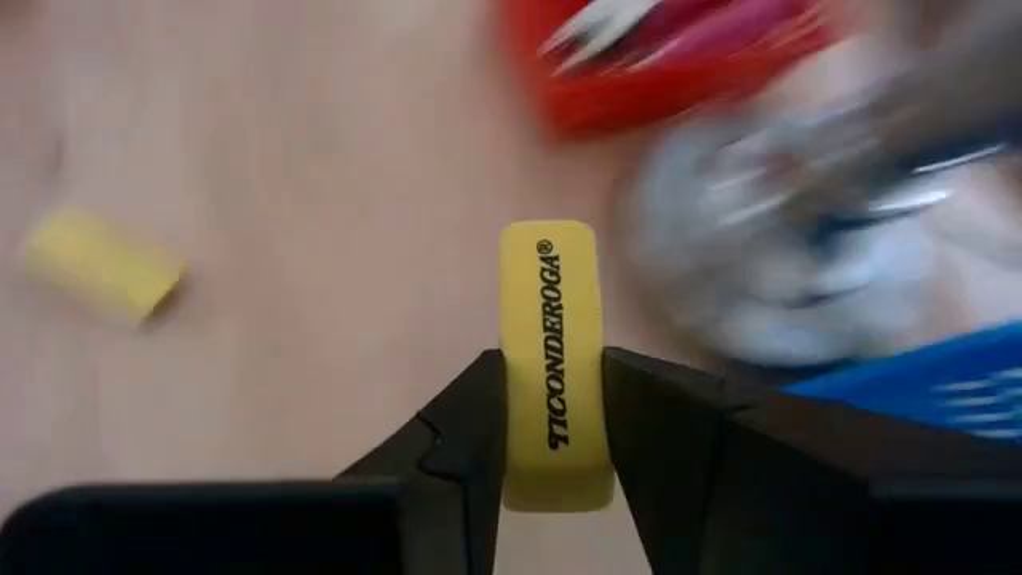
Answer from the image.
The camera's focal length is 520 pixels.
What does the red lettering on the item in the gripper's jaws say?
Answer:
The lettering is black; it says TICONDEROGA.
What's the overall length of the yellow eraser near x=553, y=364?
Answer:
I make the yellow eraser near x=553, y=364 about 5.9 centimeters.
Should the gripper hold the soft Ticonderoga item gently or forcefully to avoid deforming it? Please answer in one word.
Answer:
Gently
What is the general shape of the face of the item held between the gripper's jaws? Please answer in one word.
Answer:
Rectangular
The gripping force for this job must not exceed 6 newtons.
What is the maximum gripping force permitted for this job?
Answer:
The maximum permitted gripping force is 6 newtons.
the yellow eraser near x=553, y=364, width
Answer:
Approximately 1.8 centimeters.
